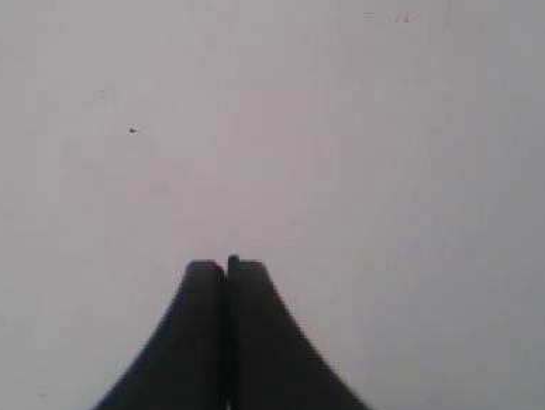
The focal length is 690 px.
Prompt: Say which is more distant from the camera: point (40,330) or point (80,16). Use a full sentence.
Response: As for point (40,330) and point (80,16), the farther away is point (80,16).

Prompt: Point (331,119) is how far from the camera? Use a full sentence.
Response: In this image, the depth of point (331,119) is roughly 330mm.

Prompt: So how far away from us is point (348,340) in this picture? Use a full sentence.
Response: Looking through the camera, point (348,340) is about 256mm away.

